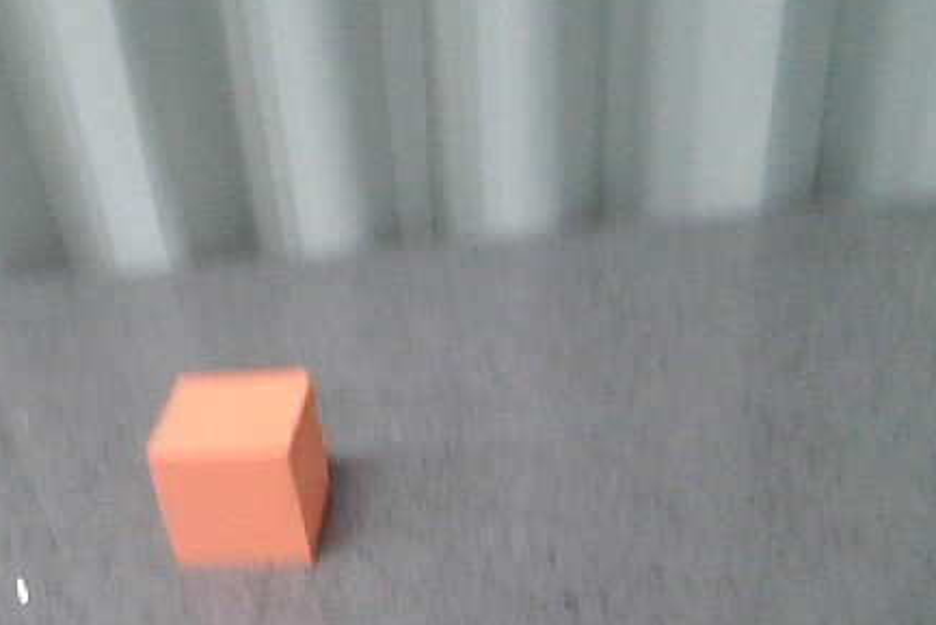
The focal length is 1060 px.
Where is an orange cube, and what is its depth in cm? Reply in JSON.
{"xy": [238, 450], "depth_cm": 42.7}
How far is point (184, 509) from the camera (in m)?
0.447
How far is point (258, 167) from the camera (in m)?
0.694
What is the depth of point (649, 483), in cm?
47.0
